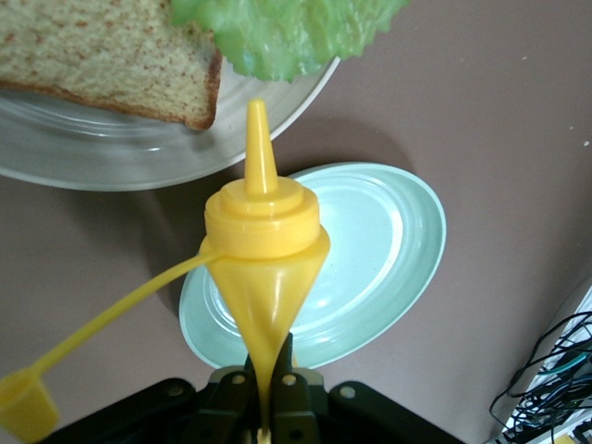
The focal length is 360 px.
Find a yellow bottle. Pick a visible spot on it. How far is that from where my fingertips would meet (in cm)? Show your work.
Where the fingertips would meet: pixel (274, 353), depth ≈ 16.4 cm
Yellow bottle: pixel (264, 228), depth ≈ 10.1 cm
Forward = object depth - fingertip depth = 10.1 - 16.4 = -6.3 cm
Right of the fingertips ≈ 0.1 cm
Down from the fingertips ≈ -5.8 cm
Straight-line distance = sqrt(forward^2 + right^2 + down^2) = sqrt((-6.3)^2 + 0.1^2 + (-5.8)^2) = 8.6 cm
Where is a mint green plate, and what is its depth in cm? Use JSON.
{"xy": [383, 219], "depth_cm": 26.1}
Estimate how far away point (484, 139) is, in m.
0.262
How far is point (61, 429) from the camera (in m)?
0.094
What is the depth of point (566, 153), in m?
0.311
